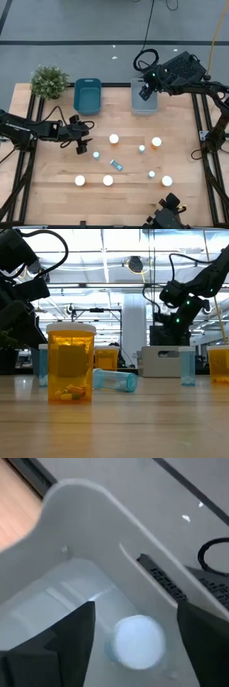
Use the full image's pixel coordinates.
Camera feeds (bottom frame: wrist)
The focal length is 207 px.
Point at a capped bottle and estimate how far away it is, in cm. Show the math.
Location: (135, 642)
Edges: (113, 629), (163, 655)
Span in the image = √((163 − 113)² + (655 − 629)²) = 56 px
Actual span ≈ 2.9 cm
Distance = focal length × actual span / span in the image = 207 × 2.9 / 56 = 10.7 cm
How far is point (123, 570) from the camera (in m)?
0.150
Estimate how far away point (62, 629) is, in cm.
7.2
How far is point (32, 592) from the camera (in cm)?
16.6
